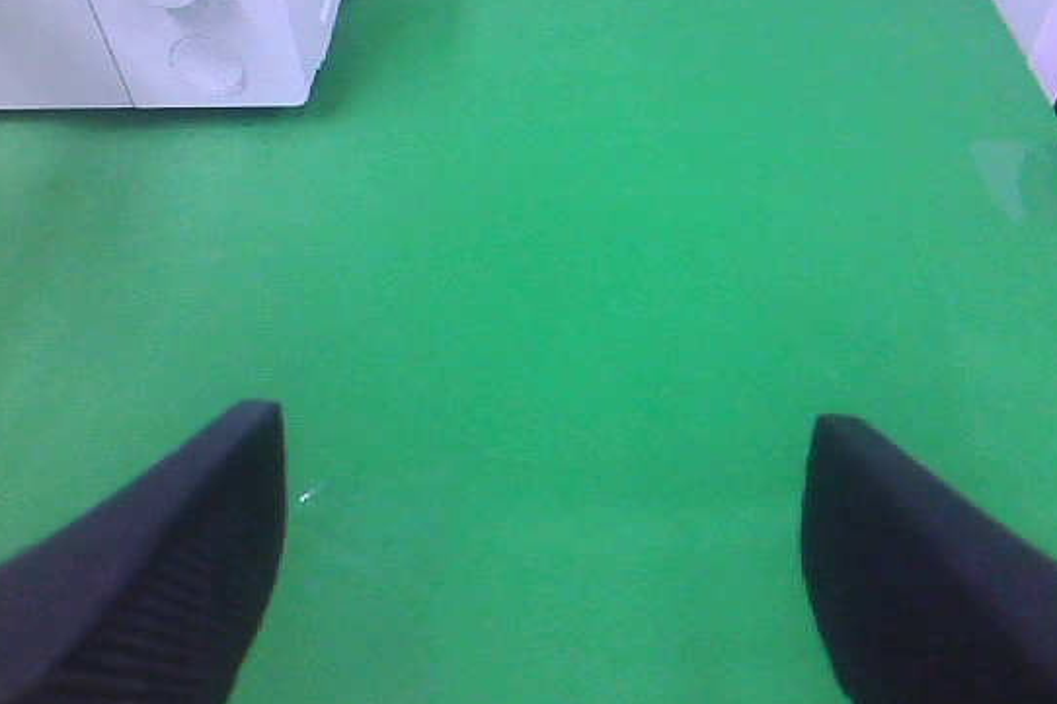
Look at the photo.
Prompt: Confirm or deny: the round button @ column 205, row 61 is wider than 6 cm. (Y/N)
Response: N

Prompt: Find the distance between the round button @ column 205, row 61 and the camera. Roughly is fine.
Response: Approximately 49 cm.

